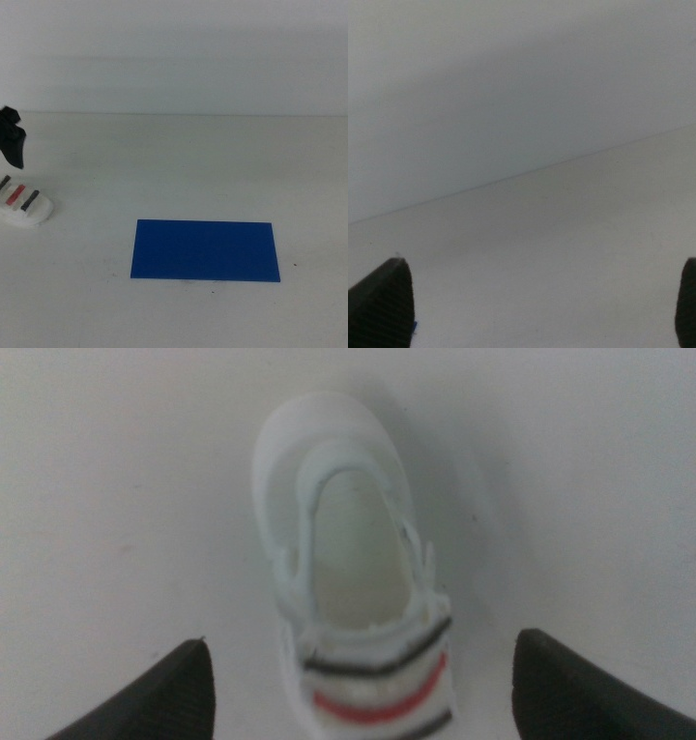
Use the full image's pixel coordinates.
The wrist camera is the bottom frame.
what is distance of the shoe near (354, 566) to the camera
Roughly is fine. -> The depth is 16 cm.
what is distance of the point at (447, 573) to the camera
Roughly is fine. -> The depth is 18 cm.
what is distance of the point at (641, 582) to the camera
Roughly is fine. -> The depth is 19 cm.
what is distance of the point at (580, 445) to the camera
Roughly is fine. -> The depth is 17 cm.
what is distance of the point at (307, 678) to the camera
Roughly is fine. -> The depth is 15 cm.
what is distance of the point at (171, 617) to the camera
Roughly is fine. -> The depth is 16 cm.
